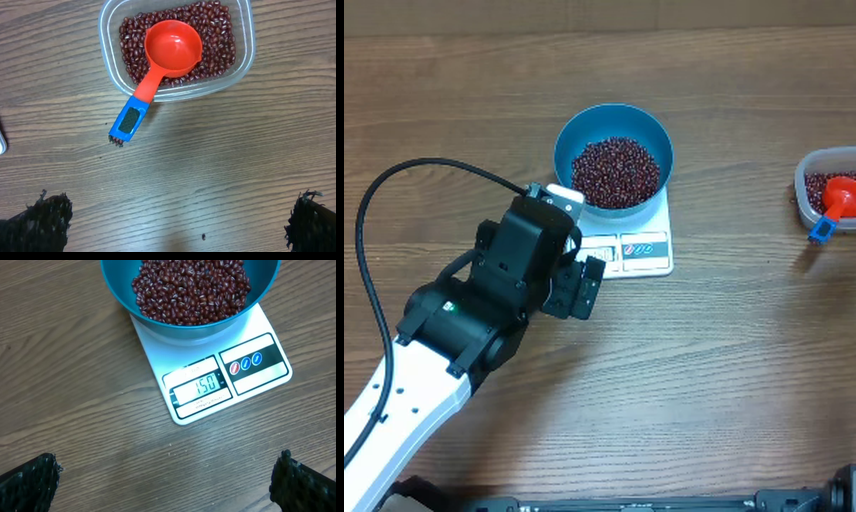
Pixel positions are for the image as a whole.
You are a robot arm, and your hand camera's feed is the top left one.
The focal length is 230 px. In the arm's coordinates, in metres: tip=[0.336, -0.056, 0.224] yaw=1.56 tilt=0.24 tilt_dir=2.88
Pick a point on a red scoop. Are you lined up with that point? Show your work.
Red scoop: at (171, 48)
Going straight down, the gripper lands at: (174, 118)
Gap right in the image ≈ -0.004 m
Gap up in the image ≈ 0.089 m
Image right, in the arm's axes = (cos(yaw), sin(yaw)) = (cos(1.56), sin(1.56)) = (0.011, 1.000)
Image up, in the arm's axes = (-sin(yaw), cos(yaw)) = (-1.000, 0.011)
Move = gap right · image right + gap up · image up = -0.004 · (0.011, 1.000) + 0.089 · (-1.000, 0.011) = (-0.089, -0.003) m
New position = tip + move = (0.336, -0.056) + (-0.089, -0.003) = (0.247, -0.059) m
Length of the move = √((-0.089)² + (-0.003)²) = 0.089 m
Lined up (within 0.02 m)? 0.089 ≥ 0.02, so no
